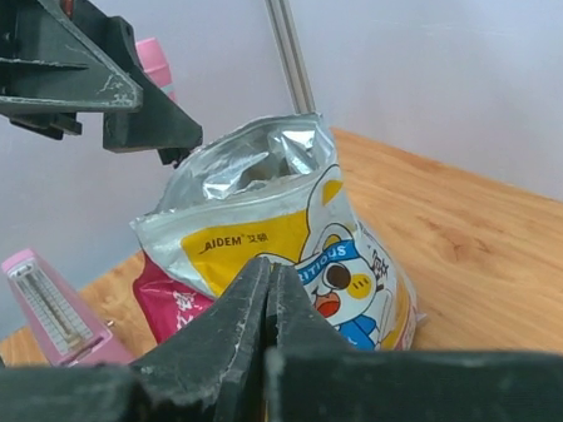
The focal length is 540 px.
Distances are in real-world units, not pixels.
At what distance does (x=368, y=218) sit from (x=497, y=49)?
0.299m

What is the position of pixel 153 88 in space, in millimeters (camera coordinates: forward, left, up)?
(387, 92, 88)

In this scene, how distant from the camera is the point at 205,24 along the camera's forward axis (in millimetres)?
918

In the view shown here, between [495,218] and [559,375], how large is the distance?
77.0 cm

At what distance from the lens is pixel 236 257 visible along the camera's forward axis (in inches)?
17.00

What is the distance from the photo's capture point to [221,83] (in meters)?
0.975

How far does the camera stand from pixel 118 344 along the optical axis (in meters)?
0.682

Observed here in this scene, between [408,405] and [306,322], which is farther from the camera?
[306,322]

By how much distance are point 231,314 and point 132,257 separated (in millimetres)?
844

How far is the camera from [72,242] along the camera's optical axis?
902 millimetres

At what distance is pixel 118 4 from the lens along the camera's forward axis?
0.821 meters

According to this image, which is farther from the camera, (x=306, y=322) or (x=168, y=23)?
(x=168, y=23)

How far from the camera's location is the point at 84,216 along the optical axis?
90.1 cm

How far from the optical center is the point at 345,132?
1.054 metres

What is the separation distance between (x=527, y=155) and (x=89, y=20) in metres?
0.607

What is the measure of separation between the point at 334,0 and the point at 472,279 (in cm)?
50.4

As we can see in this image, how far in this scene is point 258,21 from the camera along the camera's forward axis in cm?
97.9

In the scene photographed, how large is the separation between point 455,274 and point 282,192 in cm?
37.6

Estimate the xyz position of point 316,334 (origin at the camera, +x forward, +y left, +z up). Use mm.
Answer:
(91, -6, -21)

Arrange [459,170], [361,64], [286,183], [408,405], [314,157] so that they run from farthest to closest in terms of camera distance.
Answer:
[361,64] > [459,170] > [314,157] > [286,183] > [408,405]

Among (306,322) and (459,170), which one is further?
(459,170)

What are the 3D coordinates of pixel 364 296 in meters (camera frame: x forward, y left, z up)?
(0.459, -0.071, -0.073)

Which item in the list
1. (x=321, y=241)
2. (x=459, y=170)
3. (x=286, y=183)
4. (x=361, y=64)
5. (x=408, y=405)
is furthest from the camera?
(x=361, y=64)
